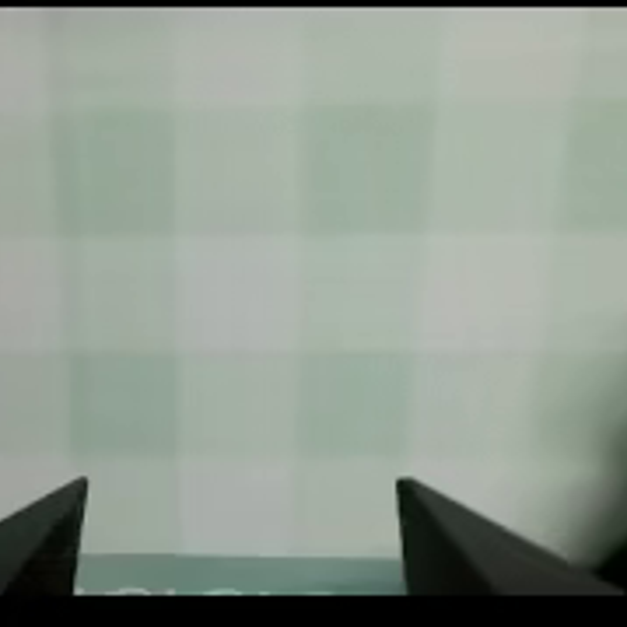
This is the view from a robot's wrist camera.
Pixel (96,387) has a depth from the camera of 11 inches.
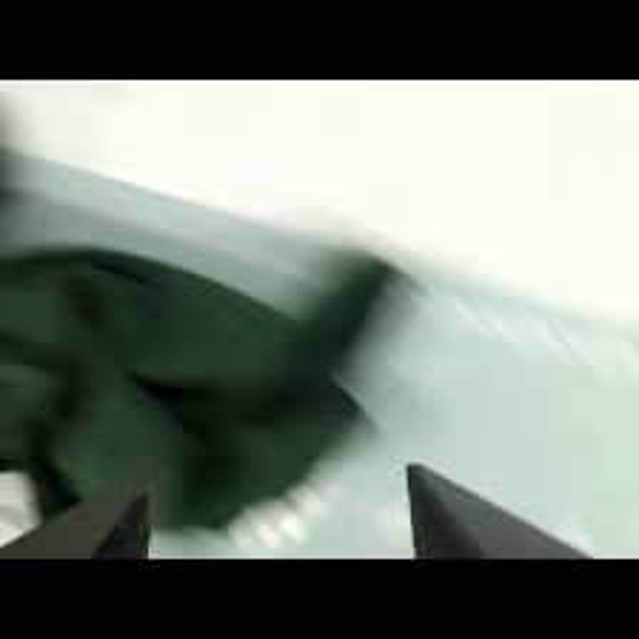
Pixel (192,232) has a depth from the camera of 15 inches.
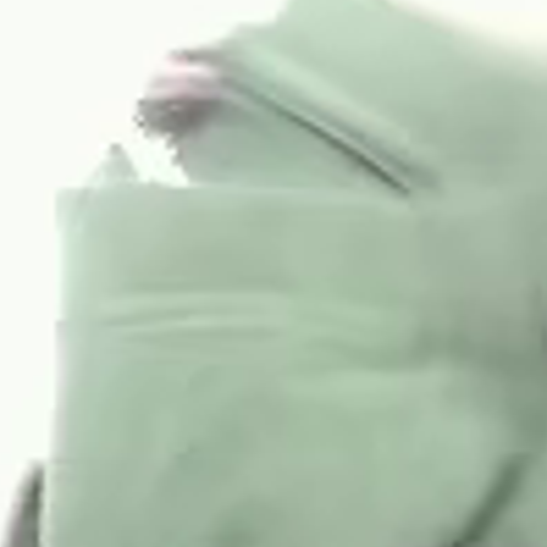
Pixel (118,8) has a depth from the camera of 13 inches.
